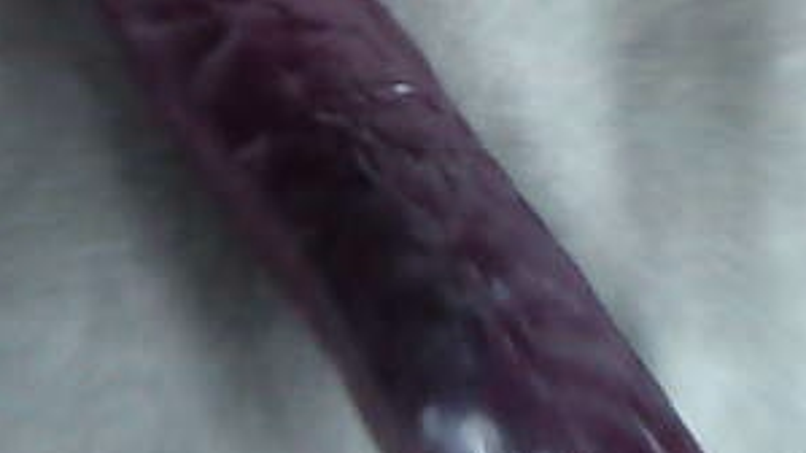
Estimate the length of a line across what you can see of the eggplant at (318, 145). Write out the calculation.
Real span: about 3.6 cm
Endpoints: (228, 205), (433, 71)
Apparent span = sqrt((433 - 228)^2 + (205 - 71)^2) = 245 px
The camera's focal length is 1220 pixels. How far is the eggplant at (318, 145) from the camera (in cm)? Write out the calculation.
Depth = focal length * real span / apparent span = 1220 * 3.6 / 245 = 17.9 cm
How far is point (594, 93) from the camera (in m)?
0.209
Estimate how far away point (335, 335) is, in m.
0.170
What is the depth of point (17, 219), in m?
0.186
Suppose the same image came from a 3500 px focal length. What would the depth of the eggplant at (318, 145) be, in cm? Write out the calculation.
Depth = focal length * real span / apparent span = 3500 * 3.6 / 245 = 51.4 cm
